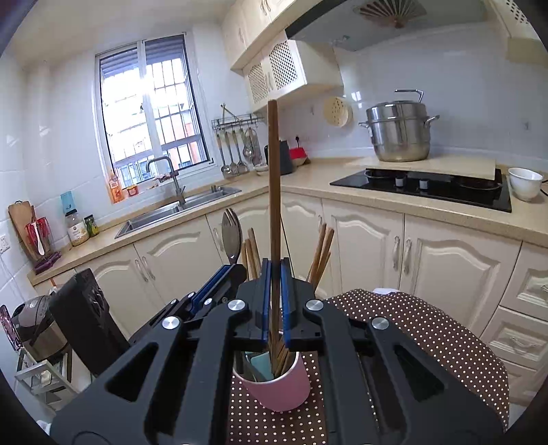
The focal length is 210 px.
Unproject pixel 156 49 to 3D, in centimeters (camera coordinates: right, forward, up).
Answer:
(-107.2, 124.9, 145.5)

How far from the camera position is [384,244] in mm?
681

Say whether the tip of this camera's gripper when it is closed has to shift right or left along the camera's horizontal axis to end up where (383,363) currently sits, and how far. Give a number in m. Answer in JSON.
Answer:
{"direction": "right", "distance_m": 0.033}

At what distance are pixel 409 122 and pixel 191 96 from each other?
1628 millimetres

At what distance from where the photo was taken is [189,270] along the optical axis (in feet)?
3.48

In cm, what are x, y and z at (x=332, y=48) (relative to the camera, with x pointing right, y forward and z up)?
(38.4, 107.0, 109.8)

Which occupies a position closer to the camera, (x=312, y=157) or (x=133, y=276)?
(x=133, y=276)

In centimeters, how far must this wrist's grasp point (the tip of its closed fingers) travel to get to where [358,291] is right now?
35.8

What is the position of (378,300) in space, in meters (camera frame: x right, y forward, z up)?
(0.202, 0.354, -0.176)

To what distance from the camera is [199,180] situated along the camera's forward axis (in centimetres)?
157.0

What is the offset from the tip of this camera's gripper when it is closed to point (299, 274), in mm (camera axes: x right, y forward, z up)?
(164, 1260, -392)

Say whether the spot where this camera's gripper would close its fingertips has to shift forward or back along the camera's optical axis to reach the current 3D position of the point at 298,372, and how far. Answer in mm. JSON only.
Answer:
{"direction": "forward", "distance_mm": 51}

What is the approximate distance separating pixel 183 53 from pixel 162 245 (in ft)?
5.44

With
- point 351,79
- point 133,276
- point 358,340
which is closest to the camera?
point 358,340

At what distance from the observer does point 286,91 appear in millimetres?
1213

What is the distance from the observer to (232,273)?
0.18 metres

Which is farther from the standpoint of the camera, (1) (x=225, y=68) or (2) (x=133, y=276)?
(1) (x=225, y=68)

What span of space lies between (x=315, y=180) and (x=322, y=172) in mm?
181

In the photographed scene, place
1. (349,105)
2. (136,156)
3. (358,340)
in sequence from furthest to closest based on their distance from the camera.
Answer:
1. (136,156)
2. (349,105)
3. (358,340)

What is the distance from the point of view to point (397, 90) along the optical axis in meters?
0.69

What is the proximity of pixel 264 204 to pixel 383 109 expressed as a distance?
827mm

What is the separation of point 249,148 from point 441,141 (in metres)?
1.41

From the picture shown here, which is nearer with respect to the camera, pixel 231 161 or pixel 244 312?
pixel 244 312

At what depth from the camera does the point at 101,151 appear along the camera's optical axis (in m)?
1.17

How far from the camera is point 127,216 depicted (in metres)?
1.30

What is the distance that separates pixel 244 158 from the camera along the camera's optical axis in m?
1.70

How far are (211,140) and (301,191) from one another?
0.98 meters
